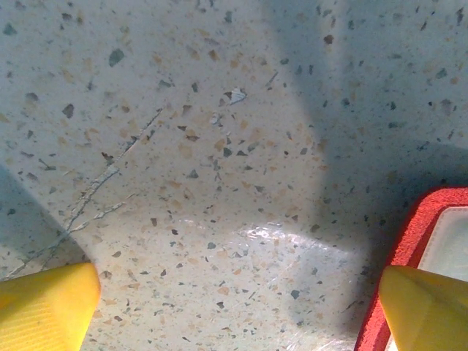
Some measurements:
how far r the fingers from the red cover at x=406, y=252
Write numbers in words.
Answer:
fifty-seven millimetres
